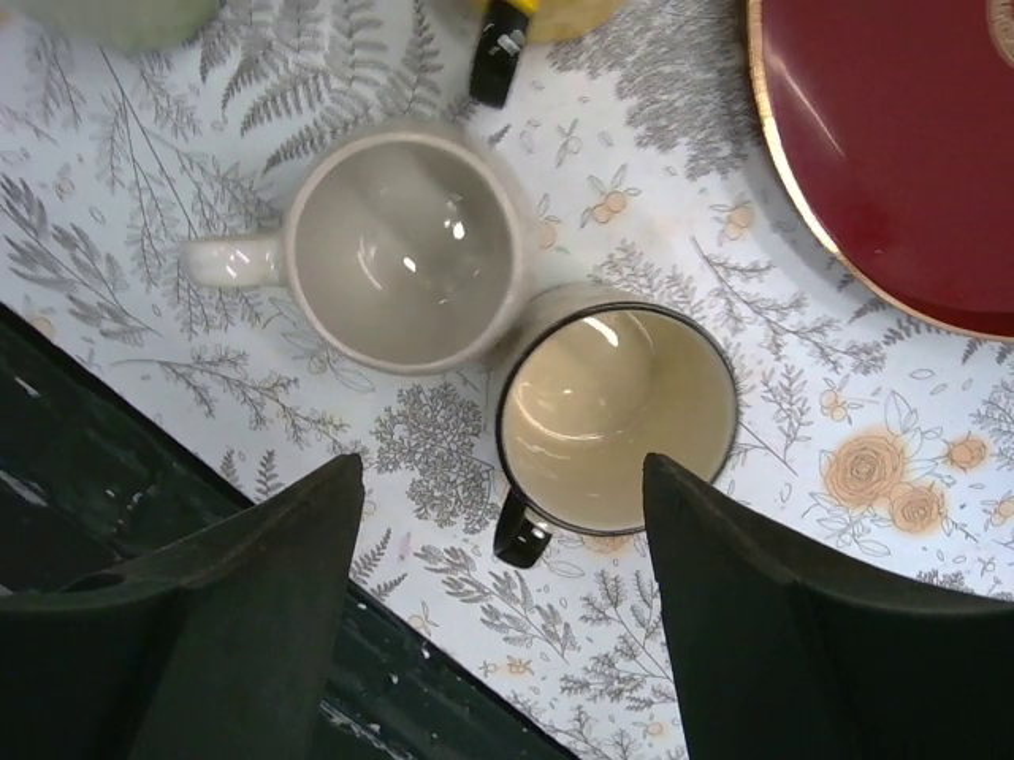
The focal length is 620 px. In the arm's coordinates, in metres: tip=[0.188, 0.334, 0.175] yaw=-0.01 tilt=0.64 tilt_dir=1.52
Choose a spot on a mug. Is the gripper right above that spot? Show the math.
Mug: pixel (403, 246)
Spot straight below the gripper: (498, 394)
Error right in the image ≈ -0.042 m
Error up in the image ≈ 0.050 m
Image right, in the arm's axes = (cos(yaw), sin(yaw)) = (cos(-0.01), sin(-0.01)) = (1.000, -0.010)
Image up, in the arm's axes = (-sin(yaw), cos(yaw)) = (0.010, 1.000)
Move = error right × image right + error up × image up = -0.042 × (1.000, -0.010) + 0.050 × (0.010, 1.000) = (-0.042, 0.050) m
New position = tip + move = (0.188, 0.334) + (-0.042, 0.050) = (0.146, 0.384) m
Distance to move = √((-0.042)² + 0.050²) = 0.065 m
Lined up (within 0.02 m)? 0.065 ≥ 0.02, so no
